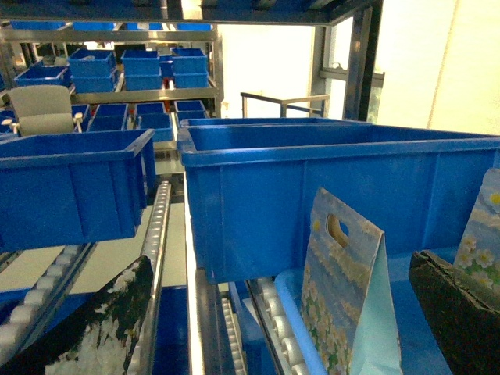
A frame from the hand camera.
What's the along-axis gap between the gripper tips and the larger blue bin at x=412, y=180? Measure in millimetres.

292

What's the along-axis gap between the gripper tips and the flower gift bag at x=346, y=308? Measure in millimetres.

93

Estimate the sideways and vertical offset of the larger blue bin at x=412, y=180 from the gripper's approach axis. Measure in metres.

right 0.202 / down 0.125

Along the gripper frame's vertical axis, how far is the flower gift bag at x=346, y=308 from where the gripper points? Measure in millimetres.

down 136

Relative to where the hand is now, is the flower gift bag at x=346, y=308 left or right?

right

